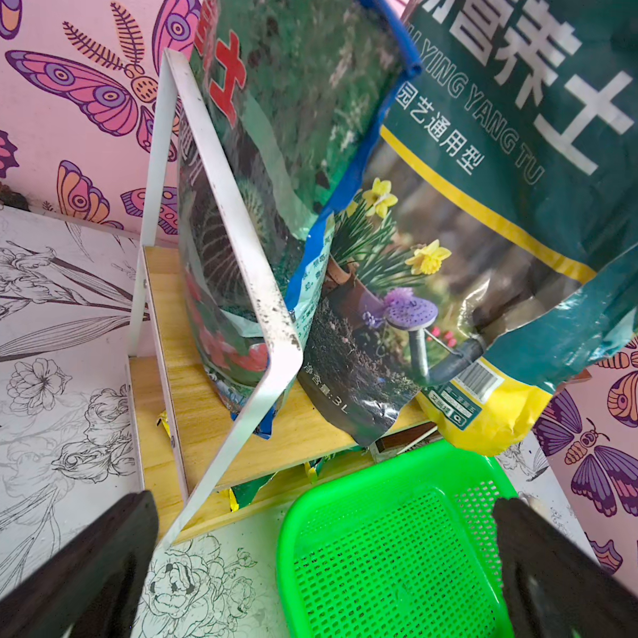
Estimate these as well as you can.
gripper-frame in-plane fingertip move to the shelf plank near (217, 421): left by 7.5 centimeters; down by 8.8 centimeters
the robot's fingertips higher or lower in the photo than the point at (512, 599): higher
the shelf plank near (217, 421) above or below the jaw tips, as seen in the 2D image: above
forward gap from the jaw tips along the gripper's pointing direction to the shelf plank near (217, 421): 12.9 centimeters
